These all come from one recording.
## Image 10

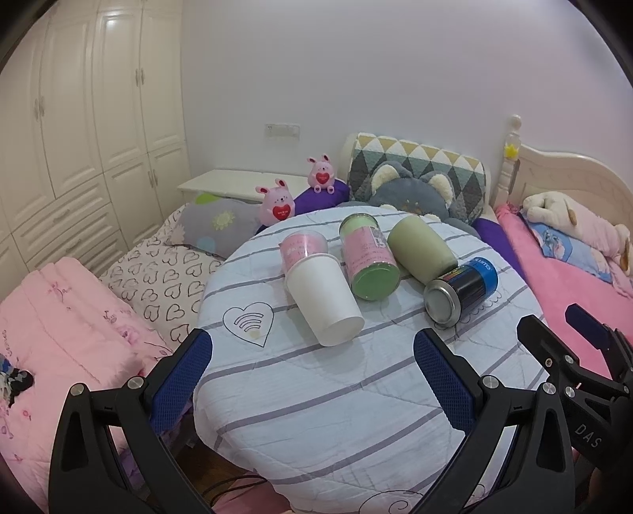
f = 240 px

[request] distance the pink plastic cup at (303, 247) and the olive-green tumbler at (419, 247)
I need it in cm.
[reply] 16.3
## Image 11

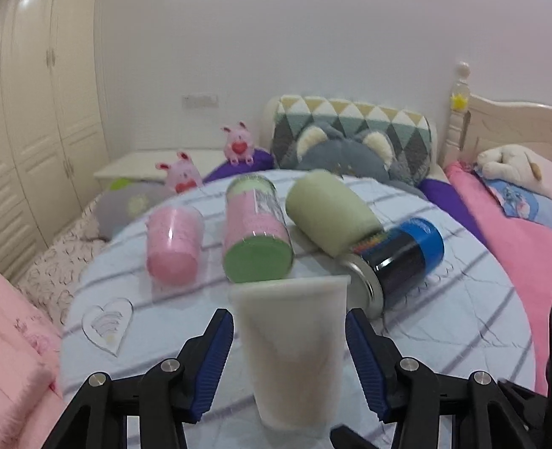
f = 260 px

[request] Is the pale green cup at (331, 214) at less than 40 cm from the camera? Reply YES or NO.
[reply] YES
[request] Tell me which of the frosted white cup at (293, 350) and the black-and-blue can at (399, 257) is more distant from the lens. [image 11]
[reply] black-and-blue can
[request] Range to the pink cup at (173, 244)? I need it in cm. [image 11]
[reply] 23.0
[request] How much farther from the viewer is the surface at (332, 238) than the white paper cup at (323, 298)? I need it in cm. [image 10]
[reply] 18.7
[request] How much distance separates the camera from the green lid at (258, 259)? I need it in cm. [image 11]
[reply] 22.5
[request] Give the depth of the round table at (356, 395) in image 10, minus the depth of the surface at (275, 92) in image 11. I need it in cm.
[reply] -92.8
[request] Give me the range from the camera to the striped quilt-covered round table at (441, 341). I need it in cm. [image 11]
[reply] 17.8
